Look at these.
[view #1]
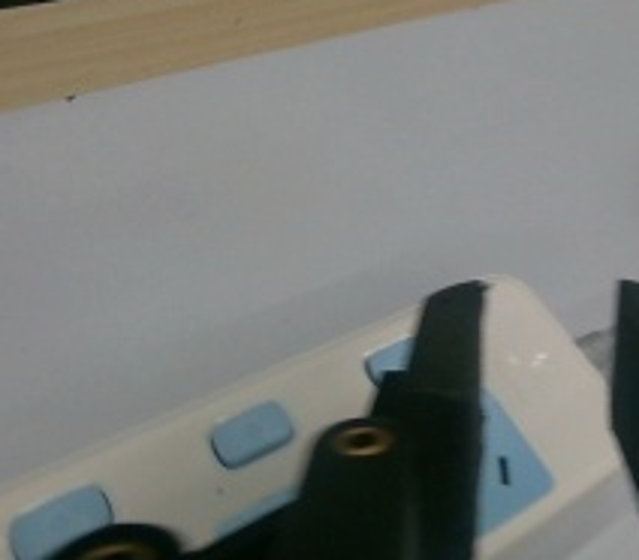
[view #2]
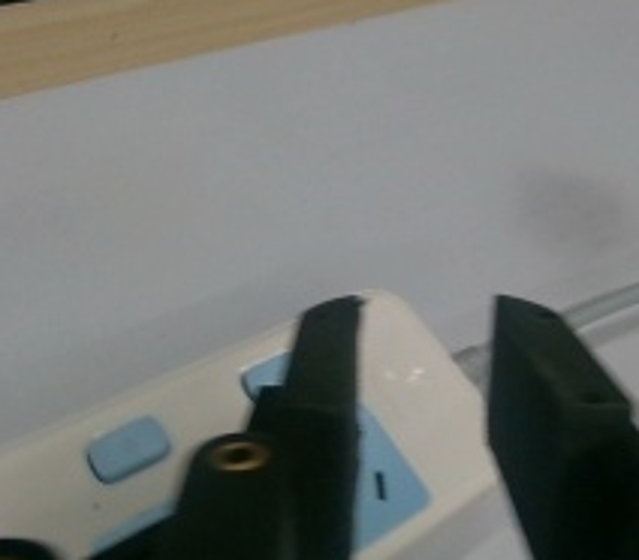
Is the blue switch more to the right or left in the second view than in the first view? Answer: left
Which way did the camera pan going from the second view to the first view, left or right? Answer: left
